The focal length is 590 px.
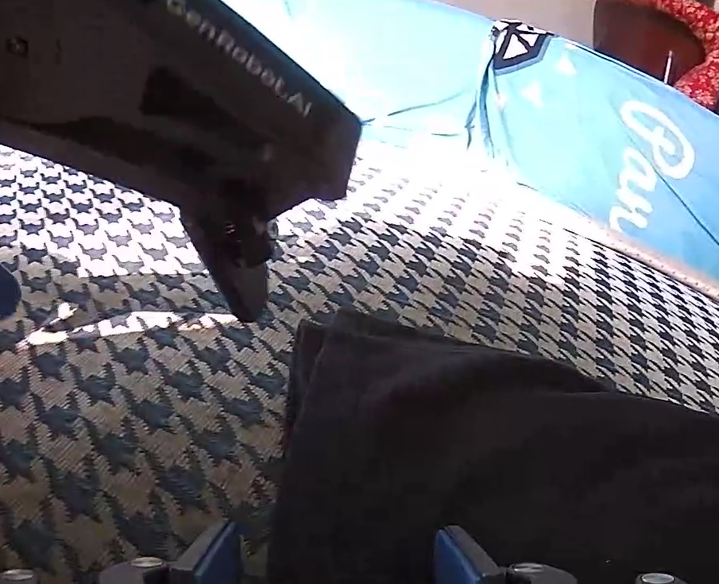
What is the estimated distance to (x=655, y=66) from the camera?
1292 mm

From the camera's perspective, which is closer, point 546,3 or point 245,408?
point 245,408

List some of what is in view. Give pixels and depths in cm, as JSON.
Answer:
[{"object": "folded black garment", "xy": [610, 508], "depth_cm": 19.0}]

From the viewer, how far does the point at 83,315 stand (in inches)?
9.13

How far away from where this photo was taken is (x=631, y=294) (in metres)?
0.408

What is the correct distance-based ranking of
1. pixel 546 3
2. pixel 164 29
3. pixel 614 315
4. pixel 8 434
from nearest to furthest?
1. pixel 164 29
2. pixel 8 434
3. pixel 614 315
4. pixel 546 3

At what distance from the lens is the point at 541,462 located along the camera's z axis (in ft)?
0.664

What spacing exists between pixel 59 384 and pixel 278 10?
1.606ft

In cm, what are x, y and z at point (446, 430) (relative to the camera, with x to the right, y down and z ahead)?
(3.1, 4.9, 20.6)

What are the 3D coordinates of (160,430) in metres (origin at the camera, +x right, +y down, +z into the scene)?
(-0.065, 0.044, 0.182)

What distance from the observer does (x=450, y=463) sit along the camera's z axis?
192 millimetres

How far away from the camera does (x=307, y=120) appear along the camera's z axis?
0.107 meters

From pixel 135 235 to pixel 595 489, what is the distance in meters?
0.261

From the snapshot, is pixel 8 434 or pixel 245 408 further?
pixel 245 408

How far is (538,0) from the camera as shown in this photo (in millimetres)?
1430

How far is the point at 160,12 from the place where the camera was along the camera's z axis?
8.6 centimetres

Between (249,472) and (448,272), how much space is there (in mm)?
215

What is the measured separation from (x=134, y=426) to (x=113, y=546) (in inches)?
1.97
